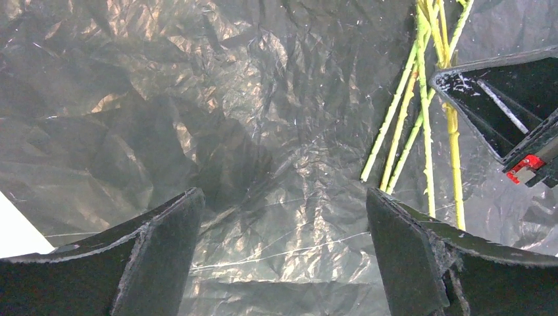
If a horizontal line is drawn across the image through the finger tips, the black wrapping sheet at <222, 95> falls above it.
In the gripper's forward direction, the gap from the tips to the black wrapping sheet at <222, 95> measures 0.07 m.
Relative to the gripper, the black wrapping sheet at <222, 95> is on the left.
